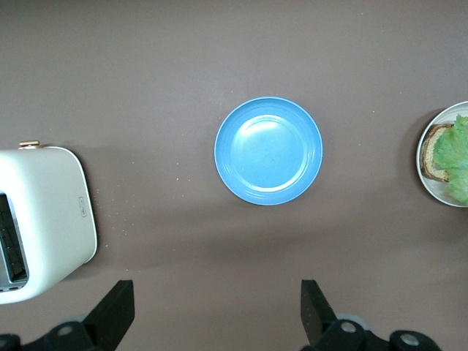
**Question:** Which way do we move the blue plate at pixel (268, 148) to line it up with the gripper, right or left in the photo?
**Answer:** left

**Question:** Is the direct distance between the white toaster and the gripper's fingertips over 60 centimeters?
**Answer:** no

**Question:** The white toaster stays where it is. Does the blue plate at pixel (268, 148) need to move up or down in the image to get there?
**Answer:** down

